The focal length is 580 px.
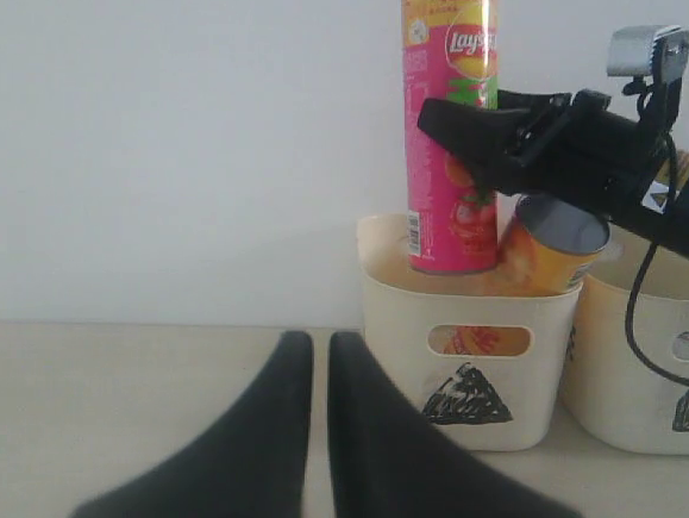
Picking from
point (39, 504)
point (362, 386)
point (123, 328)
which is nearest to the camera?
point (362, 386)

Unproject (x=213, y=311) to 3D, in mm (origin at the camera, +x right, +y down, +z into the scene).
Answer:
(-149, 59, 665)

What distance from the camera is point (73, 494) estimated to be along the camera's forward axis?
425 millimetres

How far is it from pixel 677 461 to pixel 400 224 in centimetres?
30.9

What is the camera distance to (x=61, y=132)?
1.915ft

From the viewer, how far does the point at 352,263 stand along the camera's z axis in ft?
2.11

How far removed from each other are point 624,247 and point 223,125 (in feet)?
1.40

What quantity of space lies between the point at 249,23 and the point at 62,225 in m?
0.29

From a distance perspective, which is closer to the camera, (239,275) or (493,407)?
(493,407)

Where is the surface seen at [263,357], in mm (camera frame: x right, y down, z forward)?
(-85, 104, 619)

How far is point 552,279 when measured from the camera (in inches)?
16.13

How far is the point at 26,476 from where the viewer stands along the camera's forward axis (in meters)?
0.44

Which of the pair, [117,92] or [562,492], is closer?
[562,492]

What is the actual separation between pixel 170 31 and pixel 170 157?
0.12 m

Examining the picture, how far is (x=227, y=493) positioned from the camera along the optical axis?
6.2 cm

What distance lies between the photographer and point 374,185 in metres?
0.61

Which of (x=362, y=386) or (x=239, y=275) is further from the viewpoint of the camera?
(x=239, y=275)

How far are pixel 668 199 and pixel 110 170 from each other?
0.50 metres

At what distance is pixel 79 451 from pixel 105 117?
1.032ft

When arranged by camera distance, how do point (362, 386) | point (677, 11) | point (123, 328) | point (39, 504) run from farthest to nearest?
point (123, 328), point (677, 11), point (39, 504), point (362, 386)

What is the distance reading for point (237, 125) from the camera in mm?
581

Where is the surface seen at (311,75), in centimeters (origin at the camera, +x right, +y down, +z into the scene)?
(-3.2, -17.8, 56.3)

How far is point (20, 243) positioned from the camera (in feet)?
2.07
